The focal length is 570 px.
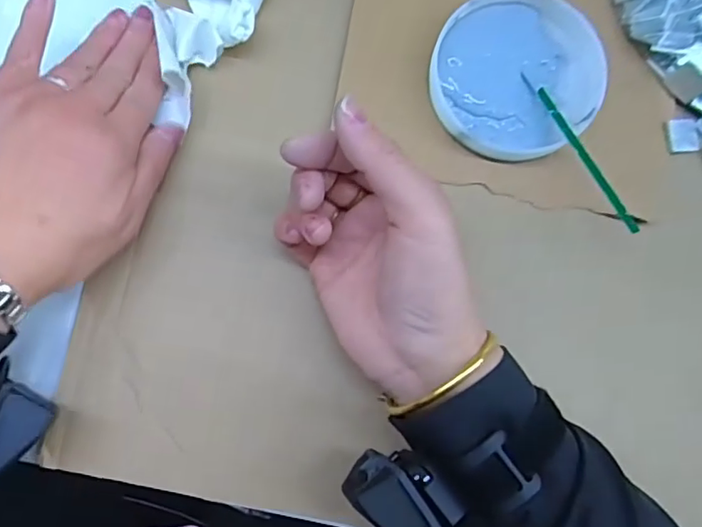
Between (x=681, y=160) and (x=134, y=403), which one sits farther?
(x=681, y=160)

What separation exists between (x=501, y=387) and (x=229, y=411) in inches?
5.97

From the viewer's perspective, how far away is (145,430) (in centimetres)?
31.0

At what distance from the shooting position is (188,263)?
0.335 metres

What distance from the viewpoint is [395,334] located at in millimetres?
266

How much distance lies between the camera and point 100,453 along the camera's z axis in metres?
0.304

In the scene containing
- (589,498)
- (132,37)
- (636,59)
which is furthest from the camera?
(636,59)

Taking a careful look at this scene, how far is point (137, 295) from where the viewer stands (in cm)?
32.4

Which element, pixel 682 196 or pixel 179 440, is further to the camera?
pixel 682 196

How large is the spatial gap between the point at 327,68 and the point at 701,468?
52.1 cm

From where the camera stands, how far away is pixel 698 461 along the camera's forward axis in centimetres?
57.6

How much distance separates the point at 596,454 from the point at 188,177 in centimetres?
26.9

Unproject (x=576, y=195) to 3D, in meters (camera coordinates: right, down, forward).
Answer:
(0.134, -0.040, 0.356)

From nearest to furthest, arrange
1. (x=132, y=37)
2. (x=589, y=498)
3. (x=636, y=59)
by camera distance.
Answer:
(x=589, y=498), (x=132, y=37), (x=636, y=59)

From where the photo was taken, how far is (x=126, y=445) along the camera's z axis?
308mm

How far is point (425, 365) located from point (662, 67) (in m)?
0.258

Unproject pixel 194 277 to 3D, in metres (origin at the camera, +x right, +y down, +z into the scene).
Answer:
(-0.094, 0.009, 0.334)

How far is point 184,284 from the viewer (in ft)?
1.088

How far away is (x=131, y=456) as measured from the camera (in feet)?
1.008

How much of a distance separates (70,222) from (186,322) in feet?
0.291

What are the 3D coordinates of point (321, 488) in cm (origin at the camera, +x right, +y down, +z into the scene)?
(-1.7, 12.6, 31.0)

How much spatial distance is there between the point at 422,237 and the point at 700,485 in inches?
19.33

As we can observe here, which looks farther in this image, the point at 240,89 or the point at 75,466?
the point at 240,89
